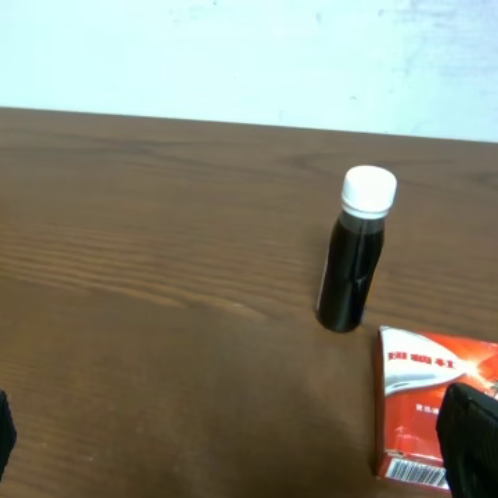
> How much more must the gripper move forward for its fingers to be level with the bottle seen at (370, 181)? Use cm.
Approximately 17 cm.
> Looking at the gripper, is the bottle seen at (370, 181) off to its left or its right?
Easy: right.
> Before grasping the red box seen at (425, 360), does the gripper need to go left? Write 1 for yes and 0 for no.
0
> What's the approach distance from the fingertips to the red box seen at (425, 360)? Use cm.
13 cm in the pointing direction.
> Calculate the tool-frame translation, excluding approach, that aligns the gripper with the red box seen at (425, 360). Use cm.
Shift 12 cm to the right and 10 cm down.
